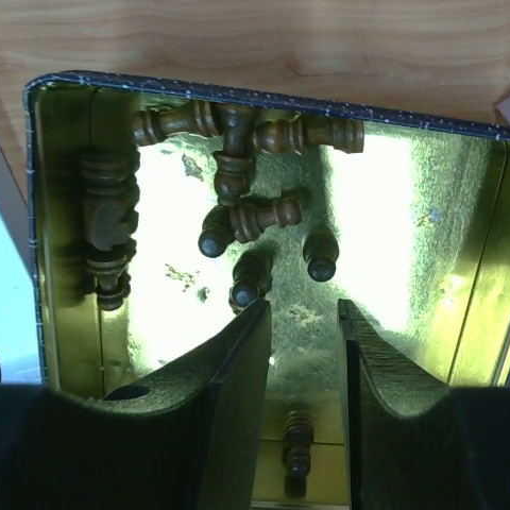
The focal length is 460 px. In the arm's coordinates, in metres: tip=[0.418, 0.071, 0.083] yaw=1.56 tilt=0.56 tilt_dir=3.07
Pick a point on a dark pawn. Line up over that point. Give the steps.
Dark pawn: pixel (320, 244)
Spot straight below the gripper: (302, 269)
Gap right in the image ≈ 0.007 m
Gap up in the image ≈ 0.008 m
Image right, in the arm's axes = (cos(yaw), sin(yaw)) = (cos(1.56), sin(1.56)) = (0.011, 1.000)
Image up, in the arm's axes = (-sin(yaw), cos(yaw)) = (-1.000, 0.011)
Move = gap right * image right + gap up * image up = 0.007 * (0.011, 1.000) + 0.008 * (-1.000, 0.011) = (-0.008, 0.007) m
New position = tip + move = (0.418, 0.071) + (-0.008, 0.007) = (0.410, 0.078) m
Distance to move = sqrt((-0.008)^2 + 0.007^2) = 0.011 m
Already lined up (within 0.02 m)? 0.011 < 0.02, so yes
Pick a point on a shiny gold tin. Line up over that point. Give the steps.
Shiny gold tin: pixel (439, 206)
Spot straight below the gripper: (302, 269)
Gap right in the image ≈ 0.059 m
Gap up in the image ≈ 0.023 m
Image right, in the arm's axes = (cos(yaw), sin(yaw)) = (cos(1.56), sin(1.56)) = (0.011, 1.000)
Image up, in the arm's axes = (-sin(yaw), cos(yaw)) = (-1.000, 0.011)
Move = gap right * image right + gap up * image up = 0.059 * (0.011, 1.000) + 0.023 * (-1.000, 0.011) = (-0.022, 0.059) m
New position = tip + move = (0.418, 0.071) + (-0.022, 0.059) = (0.396, 0.130) m
Distance to move = sqrt((-0.022)^2 + 0.059^2) = 0.063 m
Already lined up (within 0.02 m)? 0.063 >= 0.02, so no
